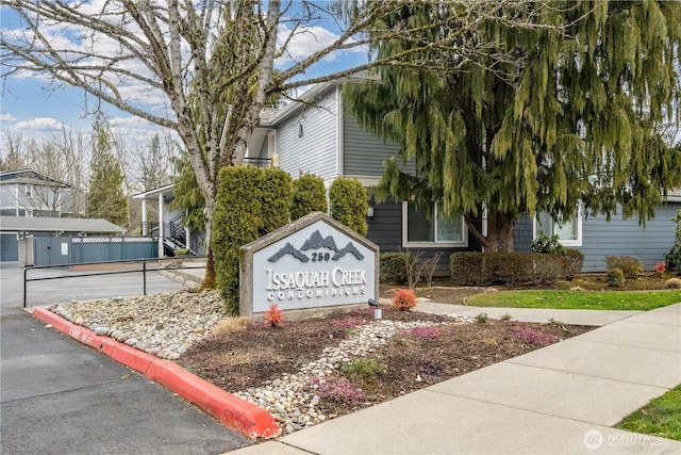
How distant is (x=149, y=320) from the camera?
25.3ft

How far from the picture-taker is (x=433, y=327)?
6.77 metres

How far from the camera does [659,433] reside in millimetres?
3537

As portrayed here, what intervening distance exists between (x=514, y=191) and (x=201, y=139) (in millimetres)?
9699

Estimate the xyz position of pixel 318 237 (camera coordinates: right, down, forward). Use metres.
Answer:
(-0.32, 0.14, 7.65)

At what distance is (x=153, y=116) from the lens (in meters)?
10.0

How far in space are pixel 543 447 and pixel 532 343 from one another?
309 cm

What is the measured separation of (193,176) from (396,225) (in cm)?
1091

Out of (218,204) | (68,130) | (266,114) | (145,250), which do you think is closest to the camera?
(218,204)

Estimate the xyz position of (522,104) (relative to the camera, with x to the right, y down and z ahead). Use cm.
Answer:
(381, -256, 1081)

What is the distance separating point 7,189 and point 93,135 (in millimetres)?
7111

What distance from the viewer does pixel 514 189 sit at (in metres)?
11.5

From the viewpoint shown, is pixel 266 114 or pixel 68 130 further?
pixel 68 130

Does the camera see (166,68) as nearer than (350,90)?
Yes

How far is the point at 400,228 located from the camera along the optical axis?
50.7 ft

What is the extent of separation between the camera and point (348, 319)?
728cm

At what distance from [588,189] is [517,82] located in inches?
119

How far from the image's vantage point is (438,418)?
13.0ft

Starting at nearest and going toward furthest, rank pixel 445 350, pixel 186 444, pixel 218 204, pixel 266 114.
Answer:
pixel 186 444, pixel 445 350, pixel 218 204, pixel 266 114

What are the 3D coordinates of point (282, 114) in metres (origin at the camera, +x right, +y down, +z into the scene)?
(-2.07, -4.03, 18.48)

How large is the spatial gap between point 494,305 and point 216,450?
281 inches

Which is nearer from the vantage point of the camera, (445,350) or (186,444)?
(186,444)

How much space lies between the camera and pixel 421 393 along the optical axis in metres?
4.57
